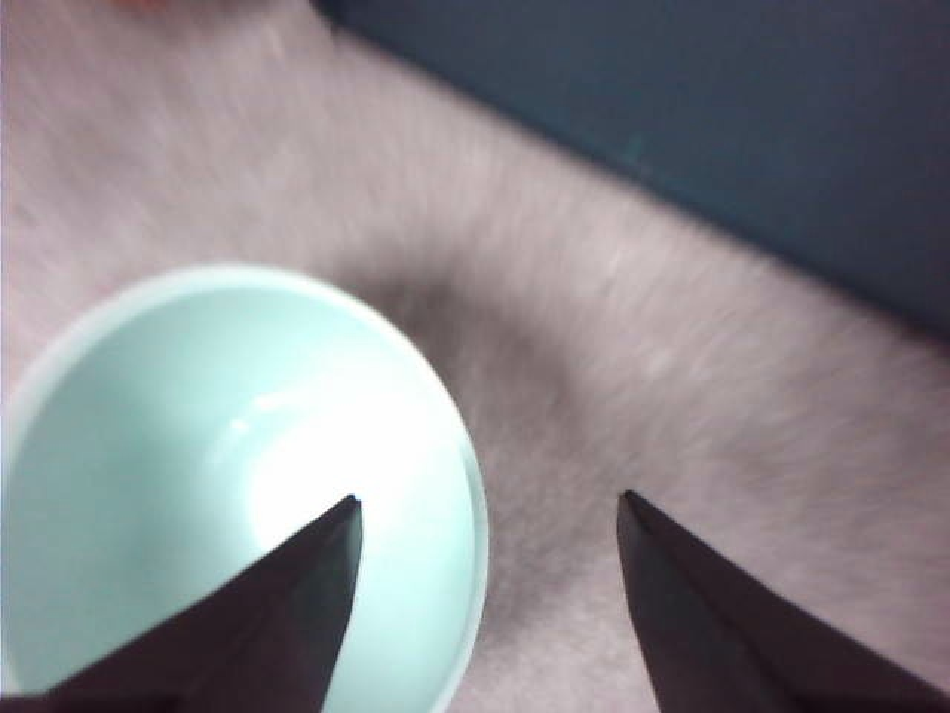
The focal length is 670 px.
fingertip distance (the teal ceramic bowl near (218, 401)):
10.5cm
